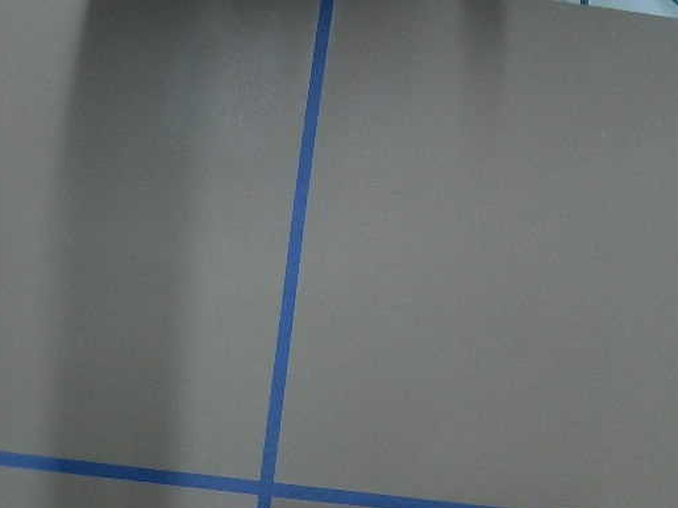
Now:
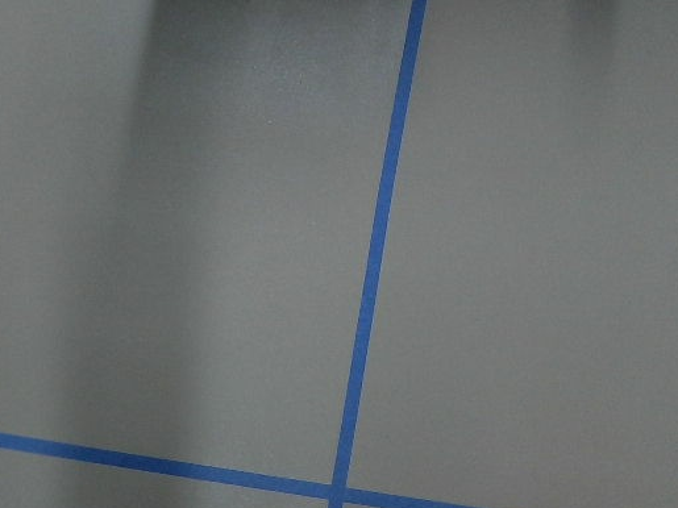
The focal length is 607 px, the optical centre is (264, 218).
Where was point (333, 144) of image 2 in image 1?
[250, 161]
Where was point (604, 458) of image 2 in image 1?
[517, 444]
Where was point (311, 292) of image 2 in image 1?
[235, 299]
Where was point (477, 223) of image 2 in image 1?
[386, 228]
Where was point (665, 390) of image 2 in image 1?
[571, 377]
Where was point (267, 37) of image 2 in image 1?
[186, 67]
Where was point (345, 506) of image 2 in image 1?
[273, 500]
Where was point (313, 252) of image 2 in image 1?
[236, 261]
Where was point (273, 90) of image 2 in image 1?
[193, 114]
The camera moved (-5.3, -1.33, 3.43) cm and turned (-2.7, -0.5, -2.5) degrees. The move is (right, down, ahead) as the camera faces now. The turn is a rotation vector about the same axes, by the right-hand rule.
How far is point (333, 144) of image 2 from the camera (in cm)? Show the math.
In image 1: (250, 161)
Lens distortion: small
With the camera's turn undone = (250, 161) rotated by (2.7, 0.5, 2.5) degrees = (258, 132)
Disparity in x = 258 - 333 = -75 px
Pixels from centre = 258 - 264 = -6 px
Depth = (focal length * move right - pixels from centre * move ahead) / disparity = (607 * (-5.3) - (-6) * 3.43) / (-75) = (-3217.1 - (-20.58)) / (-75) = -3196.52 / (-75) = 42.6 cm
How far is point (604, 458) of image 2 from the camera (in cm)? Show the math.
In image 1: (517, 444)
Lens distortion: small
With the camera's turn undone = (517, 444) rotated by (2.7, 0.5, 2.5) degrees = (510, 423)
Disparity in x = 510 - 604 = -94 px
Pixels from centre = 510 - 264 = 246 px
Depth = (focal length * move right - pixels from centre * move ahead) / disparity = (607 * (-5.3) - 246 * 3.43) / (-94) = (-3217.1 - 843.78) / (-94) = -4060.88 / (-94) = 43.2 cm
